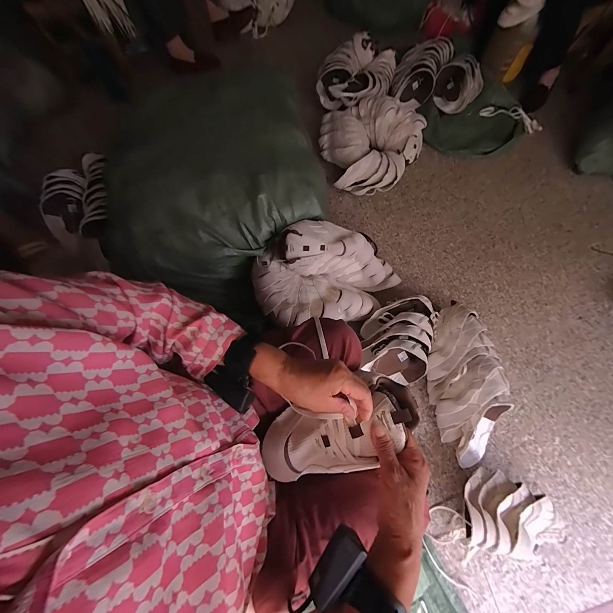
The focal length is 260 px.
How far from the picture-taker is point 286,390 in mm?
328

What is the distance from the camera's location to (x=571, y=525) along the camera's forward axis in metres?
0.728

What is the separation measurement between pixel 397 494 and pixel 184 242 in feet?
2.271

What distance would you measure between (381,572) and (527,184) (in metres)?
1.447

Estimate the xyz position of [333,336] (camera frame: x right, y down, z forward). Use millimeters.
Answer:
(45, 51, 443)

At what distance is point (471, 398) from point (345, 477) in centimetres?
47.4

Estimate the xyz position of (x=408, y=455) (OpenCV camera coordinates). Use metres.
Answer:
(0.128, 0.189, 0.334)

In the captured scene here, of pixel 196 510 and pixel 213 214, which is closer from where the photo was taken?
pixel 196 510

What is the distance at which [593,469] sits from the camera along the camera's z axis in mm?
771

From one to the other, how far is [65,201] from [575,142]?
2.122 meters

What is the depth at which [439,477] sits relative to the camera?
75.4cm

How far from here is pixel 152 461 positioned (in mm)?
212

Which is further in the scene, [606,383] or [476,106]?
[476,106]

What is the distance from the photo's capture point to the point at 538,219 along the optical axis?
1072 millimetres

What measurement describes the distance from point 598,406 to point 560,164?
1.009m

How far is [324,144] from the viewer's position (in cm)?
105.1

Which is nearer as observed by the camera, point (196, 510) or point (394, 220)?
point (196, 510)

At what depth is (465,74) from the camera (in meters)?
1.154

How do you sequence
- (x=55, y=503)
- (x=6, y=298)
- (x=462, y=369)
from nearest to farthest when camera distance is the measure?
(x=55, y=503) < (x=6, y=298) < (x=462, y=369)

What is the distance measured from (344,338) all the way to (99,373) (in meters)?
0.322

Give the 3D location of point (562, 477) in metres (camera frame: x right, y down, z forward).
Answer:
(0.739, 0.492, 0.763)

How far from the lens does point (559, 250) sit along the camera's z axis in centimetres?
102.0

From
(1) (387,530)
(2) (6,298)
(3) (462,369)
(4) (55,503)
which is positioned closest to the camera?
(4) (55,503)
